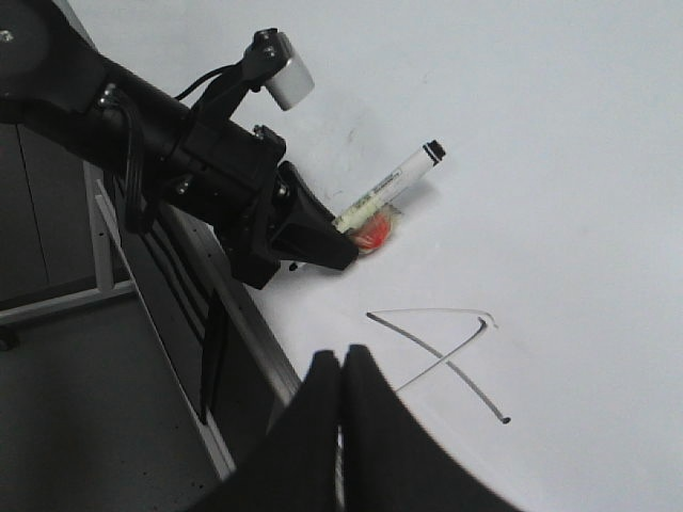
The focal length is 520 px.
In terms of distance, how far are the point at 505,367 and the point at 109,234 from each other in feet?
3.740

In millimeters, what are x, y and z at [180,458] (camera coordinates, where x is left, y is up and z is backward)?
(353, -457, -1127)

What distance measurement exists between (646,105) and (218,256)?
32.7cm

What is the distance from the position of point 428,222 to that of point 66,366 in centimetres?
123.5

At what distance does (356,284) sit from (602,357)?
0.526 ft

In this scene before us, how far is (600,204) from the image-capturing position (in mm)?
318

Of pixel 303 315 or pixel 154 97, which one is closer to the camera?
pixel 154 97

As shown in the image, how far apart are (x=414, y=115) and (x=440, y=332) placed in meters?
0.171

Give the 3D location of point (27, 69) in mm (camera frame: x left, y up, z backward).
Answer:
(150, 83, -248)

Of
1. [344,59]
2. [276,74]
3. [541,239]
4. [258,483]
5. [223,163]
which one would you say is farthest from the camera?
[344,59]

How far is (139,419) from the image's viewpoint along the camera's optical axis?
1192 millimetres

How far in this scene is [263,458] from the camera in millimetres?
73

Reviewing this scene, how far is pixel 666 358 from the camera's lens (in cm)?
27.5

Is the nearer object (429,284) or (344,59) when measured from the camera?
(429,284)

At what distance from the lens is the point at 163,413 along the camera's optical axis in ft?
3.898

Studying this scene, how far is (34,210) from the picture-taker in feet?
3.845

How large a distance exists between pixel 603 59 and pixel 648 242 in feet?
0.436

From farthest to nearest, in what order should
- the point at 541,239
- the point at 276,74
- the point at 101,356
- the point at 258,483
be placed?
the point at 101,356 → the point at 541,239 → the point at 276,74 → the point at 258,483

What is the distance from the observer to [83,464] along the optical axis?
116.5cm

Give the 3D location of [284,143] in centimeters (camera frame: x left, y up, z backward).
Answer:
(3.8, 6.4, -32.8)

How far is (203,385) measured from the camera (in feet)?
2.274

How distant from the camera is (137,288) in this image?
0.912m

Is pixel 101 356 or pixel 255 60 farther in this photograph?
pixel 101 356
